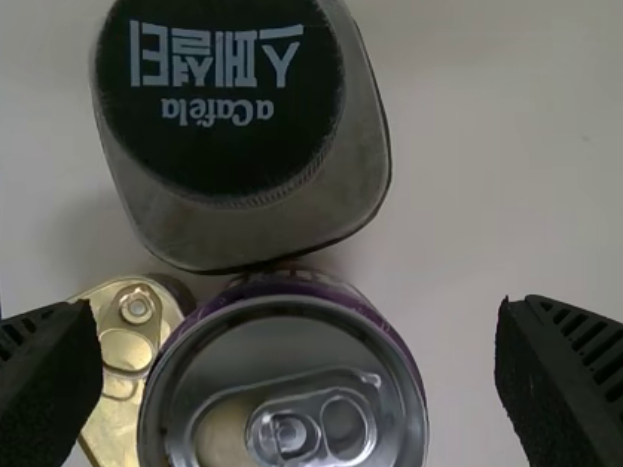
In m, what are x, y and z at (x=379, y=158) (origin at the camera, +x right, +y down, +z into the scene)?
(0.016, -0.017, 0.138)

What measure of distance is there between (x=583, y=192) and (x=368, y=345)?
19.6cm

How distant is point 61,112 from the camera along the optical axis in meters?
0.25

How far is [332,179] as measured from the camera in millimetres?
126

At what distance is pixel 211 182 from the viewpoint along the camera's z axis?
95 millimetres

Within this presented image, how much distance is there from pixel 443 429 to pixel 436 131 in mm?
136

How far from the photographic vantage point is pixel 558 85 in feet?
0.86

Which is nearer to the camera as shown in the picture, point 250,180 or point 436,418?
point 250,180

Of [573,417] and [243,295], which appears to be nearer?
[573,417]

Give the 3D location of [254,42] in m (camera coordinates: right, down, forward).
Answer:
(-0.009, -0.030, 0.094)

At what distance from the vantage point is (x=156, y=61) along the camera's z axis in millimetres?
94

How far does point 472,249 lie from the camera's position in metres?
0.26

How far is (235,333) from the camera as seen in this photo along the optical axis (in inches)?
4.29

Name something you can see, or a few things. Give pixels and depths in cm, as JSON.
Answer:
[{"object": "can", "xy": [286, 443], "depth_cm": 10.8}]

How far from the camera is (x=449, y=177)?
0.26m

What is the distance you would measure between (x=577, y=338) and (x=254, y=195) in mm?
58

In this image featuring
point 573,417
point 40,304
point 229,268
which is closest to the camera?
point 573,417

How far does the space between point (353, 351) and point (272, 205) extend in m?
0.03
